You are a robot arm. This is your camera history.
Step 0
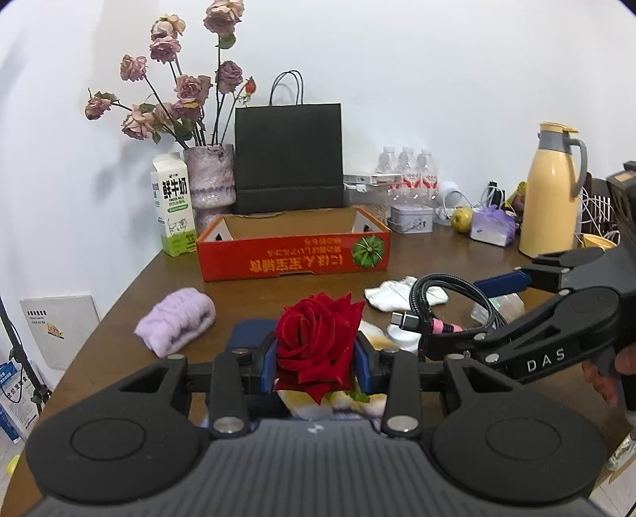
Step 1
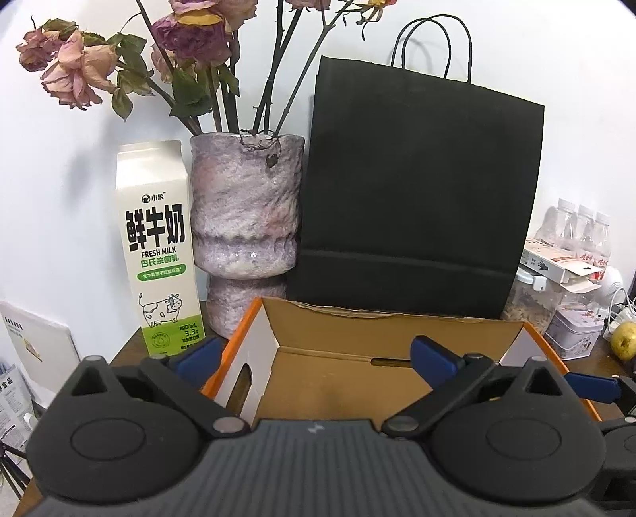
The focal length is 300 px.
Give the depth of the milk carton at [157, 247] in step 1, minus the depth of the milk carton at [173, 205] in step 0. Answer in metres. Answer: -0.336
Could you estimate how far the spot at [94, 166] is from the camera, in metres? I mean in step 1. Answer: 0.375
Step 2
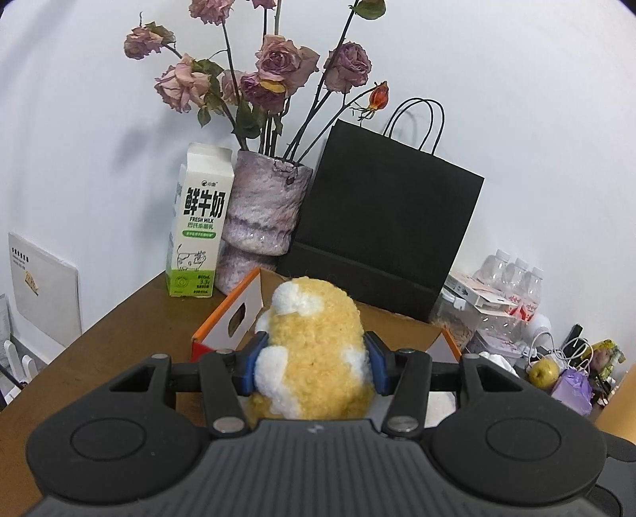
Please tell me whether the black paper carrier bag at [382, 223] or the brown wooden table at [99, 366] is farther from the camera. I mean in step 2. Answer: black paper carrier bag
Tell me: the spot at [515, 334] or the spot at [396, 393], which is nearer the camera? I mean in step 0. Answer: spot at [396, 393]
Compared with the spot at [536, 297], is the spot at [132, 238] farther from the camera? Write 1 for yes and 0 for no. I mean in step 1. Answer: 0
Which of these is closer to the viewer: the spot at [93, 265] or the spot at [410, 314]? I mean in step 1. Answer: spot at [410, 314]
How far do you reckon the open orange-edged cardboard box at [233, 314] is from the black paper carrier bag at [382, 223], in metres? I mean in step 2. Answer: 0.253
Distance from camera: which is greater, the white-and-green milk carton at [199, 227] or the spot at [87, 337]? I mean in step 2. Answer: white-and-green milk carton at [199, 227]
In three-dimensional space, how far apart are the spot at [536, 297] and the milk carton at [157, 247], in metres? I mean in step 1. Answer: 0.442
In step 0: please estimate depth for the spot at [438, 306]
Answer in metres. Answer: 0.384
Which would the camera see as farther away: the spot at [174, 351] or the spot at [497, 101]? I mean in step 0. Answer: spot at [497, 101]
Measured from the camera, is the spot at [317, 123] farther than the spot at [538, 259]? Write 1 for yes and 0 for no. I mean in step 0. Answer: 1
